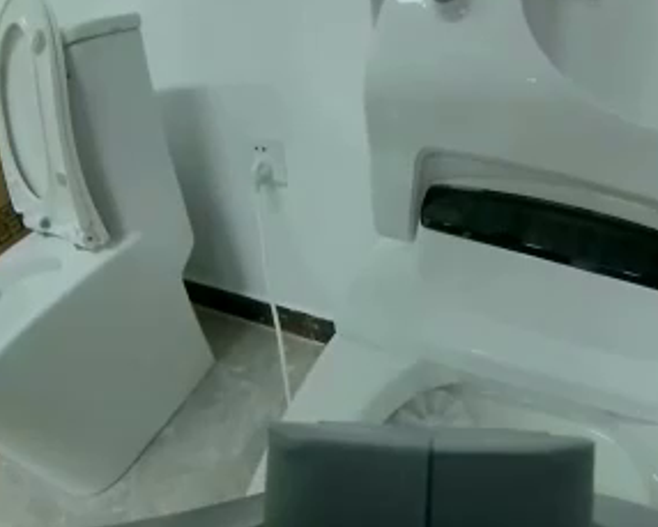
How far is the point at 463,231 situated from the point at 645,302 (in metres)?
0.16

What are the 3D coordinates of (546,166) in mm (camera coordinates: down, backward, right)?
(-74, -213, 149)

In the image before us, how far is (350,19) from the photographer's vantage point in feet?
1.45

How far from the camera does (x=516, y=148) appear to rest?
219 millimetres

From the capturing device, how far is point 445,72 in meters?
0.22

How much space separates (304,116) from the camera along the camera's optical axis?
557 millimetres

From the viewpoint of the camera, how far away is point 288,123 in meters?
0.58

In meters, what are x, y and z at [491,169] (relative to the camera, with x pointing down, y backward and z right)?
(-0.077, -0.250, 0.122)

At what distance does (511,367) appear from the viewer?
24.2cm

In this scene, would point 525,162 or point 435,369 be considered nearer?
point 525,162

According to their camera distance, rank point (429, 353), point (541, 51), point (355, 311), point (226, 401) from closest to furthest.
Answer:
point (541, 51) → point (429, 353) → point (355, 311) → point (226, 401)

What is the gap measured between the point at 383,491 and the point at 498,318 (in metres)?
0.25

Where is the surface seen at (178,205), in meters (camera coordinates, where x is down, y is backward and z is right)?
(-0.108, -0.665, -0.281)

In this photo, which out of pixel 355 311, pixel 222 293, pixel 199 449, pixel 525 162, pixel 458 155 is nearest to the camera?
pixel 525 162

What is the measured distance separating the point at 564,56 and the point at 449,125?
0.444 ft

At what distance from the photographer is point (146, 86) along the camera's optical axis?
0.55 meters

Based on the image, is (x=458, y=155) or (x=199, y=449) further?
(x=199, y=449)

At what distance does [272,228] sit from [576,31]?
0.61m

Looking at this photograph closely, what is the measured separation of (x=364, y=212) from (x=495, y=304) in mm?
363

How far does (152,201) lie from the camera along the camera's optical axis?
2.025 ft

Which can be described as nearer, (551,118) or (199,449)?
(551,118)

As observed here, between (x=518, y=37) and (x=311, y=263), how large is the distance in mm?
579

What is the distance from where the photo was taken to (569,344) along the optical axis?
231 mm
